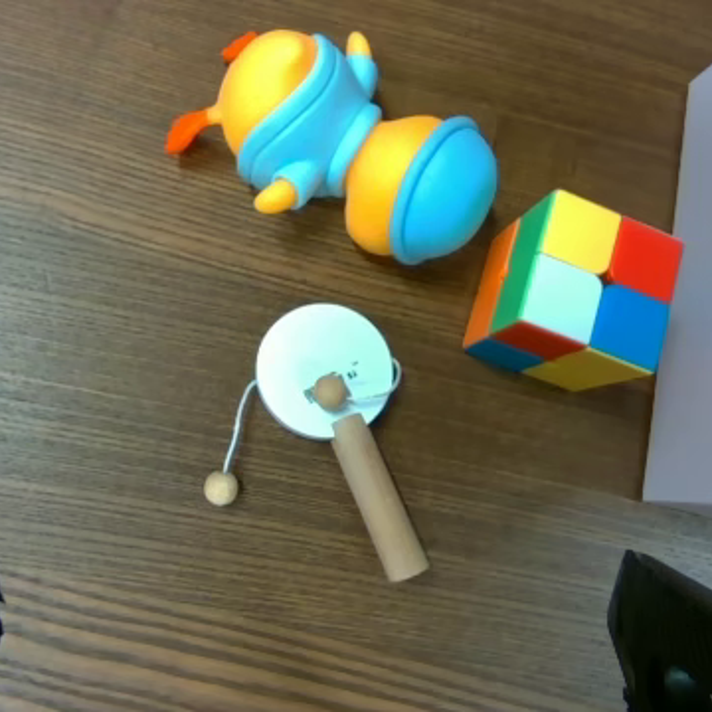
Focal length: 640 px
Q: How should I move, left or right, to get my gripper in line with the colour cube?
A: From the hand's current position, the colour cube is to the right.
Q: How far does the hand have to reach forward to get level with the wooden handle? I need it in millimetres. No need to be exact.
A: Along the tool axis, the wooden handle sits beyond the tool tip by 100mm.
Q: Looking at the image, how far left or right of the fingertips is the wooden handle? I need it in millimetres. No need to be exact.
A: The horizontal offset in the image from the tool tip to the wooden handle is 29mm right.
